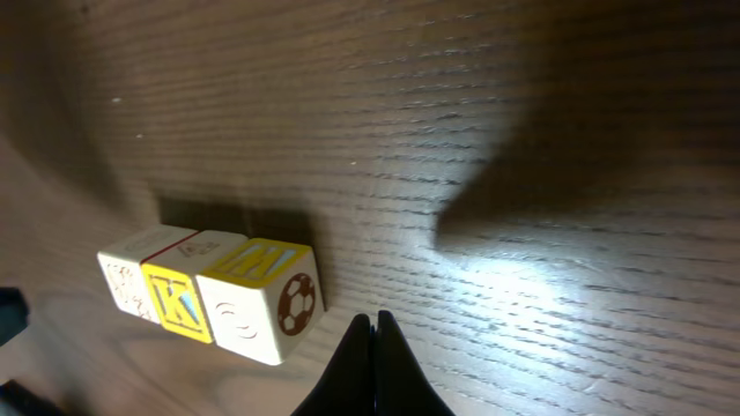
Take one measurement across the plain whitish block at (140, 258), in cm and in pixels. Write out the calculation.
True span ~ 3.8 cm
Endpoints: (119, 309), (154, 226)
Span in the image = sqrt((154 - 119)**2 + (309 - 226)**2) = 90 px
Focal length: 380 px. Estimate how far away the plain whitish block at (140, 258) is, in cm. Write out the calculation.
Depth = focal length * true span / span in the image = 380 * 3.8 / 90 = 16.0 cm
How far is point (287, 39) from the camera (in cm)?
11.0
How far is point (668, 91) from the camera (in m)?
0.07
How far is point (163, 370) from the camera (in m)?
0.25
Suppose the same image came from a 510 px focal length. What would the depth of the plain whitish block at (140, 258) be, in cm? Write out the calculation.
Depth = focal length * true span / span in the image = 510 * 3.8 / 90 = 21.5 cm
